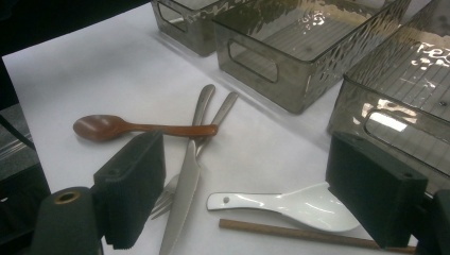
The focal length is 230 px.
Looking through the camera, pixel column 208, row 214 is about 21 cm away.
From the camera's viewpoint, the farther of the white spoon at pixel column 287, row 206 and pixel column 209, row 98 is pixel column 209, row 98.
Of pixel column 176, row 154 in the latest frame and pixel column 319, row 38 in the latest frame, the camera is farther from pixel column 319, row 38 in the latest frame.
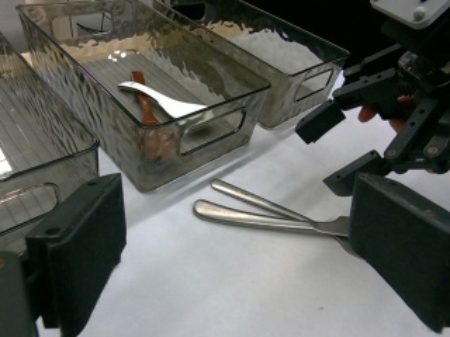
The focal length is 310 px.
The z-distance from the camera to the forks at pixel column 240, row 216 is 28 cm.
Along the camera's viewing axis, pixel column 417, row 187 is 37 cm out.
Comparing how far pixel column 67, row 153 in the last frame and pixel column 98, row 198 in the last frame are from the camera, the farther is pixel column 67, row 153 in the last frame.
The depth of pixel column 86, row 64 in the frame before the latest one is 40 cm.
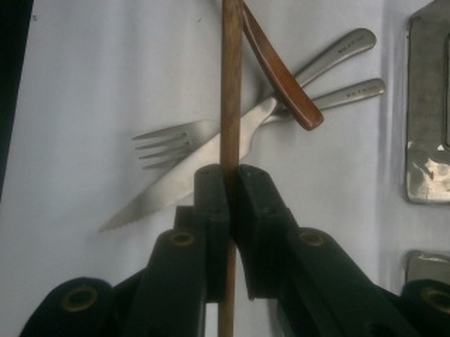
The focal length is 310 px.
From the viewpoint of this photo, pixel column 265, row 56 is 19 cm away.
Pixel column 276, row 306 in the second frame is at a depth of 23 cm.
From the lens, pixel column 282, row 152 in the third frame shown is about 21 cm away.
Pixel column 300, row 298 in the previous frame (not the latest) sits 24 cm from the camera.
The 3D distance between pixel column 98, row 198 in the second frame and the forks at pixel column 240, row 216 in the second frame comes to 20 cm.
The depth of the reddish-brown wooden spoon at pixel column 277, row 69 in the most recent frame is 19 cm.
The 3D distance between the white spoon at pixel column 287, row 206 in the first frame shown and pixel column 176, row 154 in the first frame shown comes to 13 cm.
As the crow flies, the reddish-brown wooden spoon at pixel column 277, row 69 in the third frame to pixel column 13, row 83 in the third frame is 15 cm.
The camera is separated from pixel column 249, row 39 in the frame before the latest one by 53 cm.
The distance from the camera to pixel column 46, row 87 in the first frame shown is 36 cm.
